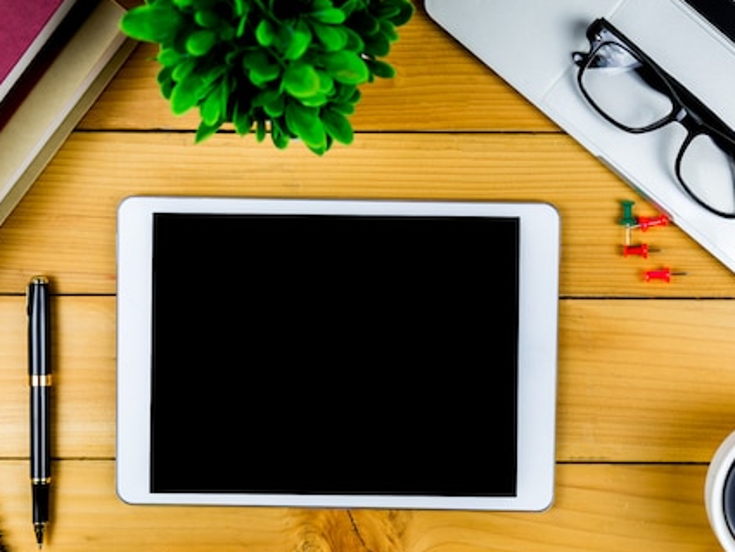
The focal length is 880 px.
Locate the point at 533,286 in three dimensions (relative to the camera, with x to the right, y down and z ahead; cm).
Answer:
(13, 1, 69)

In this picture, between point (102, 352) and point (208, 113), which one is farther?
point (102, 352)

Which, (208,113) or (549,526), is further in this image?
(549,526)

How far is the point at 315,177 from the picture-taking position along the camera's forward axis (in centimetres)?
72

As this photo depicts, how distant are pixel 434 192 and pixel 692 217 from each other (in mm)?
205

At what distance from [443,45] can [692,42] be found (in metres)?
0.19

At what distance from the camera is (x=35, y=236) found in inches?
29.1

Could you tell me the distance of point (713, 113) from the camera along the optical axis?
0.67 metres

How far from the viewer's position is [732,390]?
71 centimetres

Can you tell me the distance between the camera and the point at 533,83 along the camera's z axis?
691mm

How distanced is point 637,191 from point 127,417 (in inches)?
17.8

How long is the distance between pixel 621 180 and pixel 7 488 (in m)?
0.57

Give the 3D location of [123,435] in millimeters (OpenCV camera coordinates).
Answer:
(-196, 129, 713)

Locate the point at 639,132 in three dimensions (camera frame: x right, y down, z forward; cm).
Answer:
(21, -11, 67)

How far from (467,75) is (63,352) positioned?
0.40 m

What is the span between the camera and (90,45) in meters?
0.67

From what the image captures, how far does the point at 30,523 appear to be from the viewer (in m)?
0.74

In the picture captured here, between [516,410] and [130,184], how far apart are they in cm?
36

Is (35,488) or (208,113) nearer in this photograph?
(208,113)

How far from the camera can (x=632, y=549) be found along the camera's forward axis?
72 centimetres

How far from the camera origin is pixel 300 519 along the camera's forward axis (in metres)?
0.73
